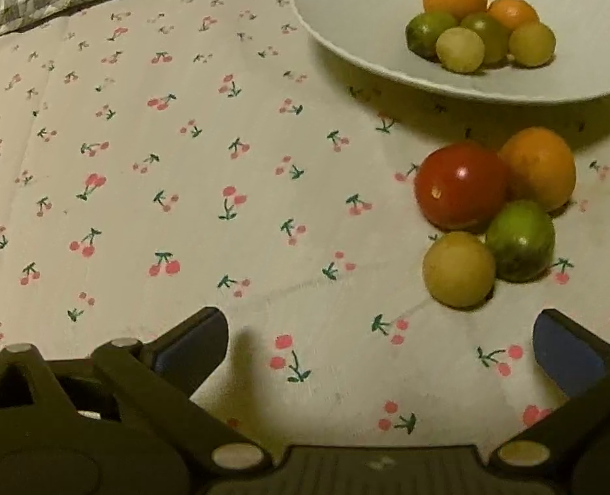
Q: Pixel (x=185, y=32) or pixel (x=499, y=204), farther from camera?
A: Pixel (x=185, y=32).
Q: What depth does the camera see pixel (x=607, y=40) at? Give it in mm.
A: 225 mm.
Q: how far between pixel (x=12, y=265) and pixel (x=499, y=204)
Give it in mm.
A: 216 mm.
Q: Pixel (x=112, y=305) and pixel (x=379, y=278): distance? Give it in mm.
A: 107 mm.
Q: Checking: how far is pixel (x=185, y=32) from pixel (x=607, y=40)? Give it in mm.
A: 268 mm.
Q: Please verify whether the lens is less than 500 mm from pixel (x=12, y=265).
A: Yes.
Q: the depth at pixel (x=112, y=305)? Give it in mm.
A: 185 mm.
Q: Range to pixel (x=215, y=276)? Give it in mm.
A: 190 mm.
